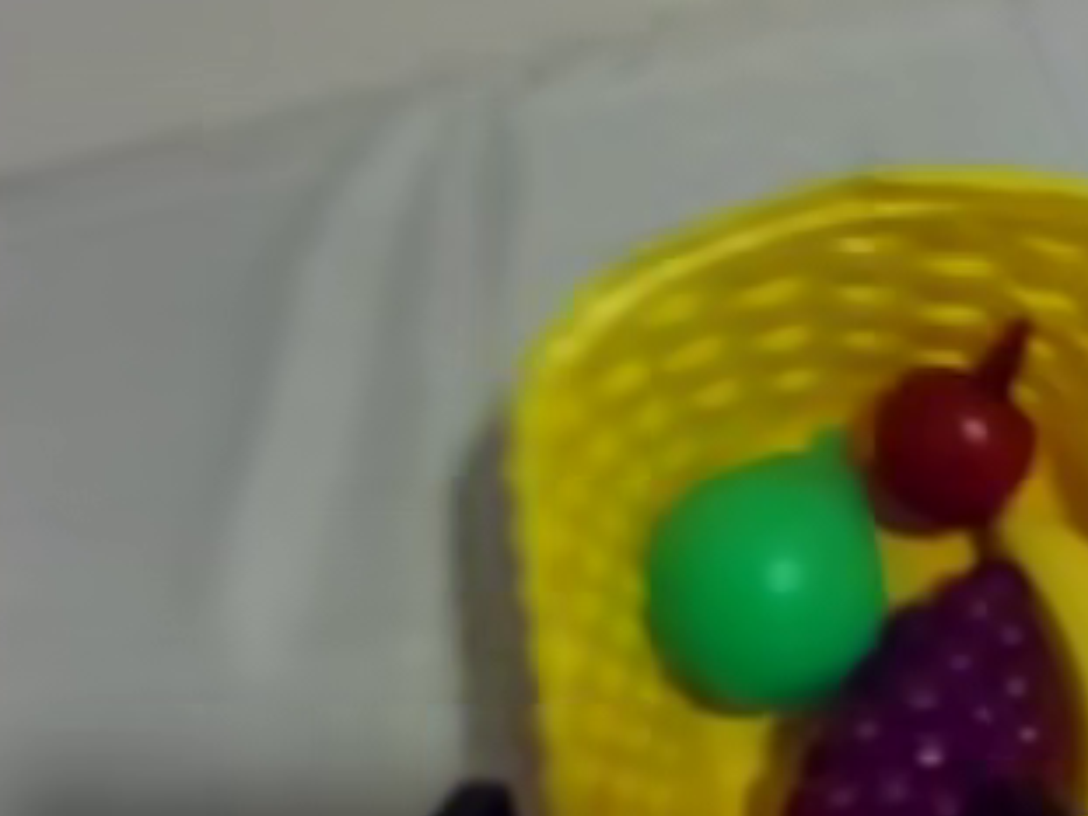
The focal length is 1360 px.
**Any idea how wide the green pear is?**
2.7 inches

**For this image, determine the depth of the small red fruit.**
Close to 15.4 inches.

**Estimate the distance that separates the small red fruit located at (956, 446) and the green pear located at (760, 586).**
Estimated: 2.9 inches.

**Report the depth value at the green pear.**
Maybe 14.4 inches.

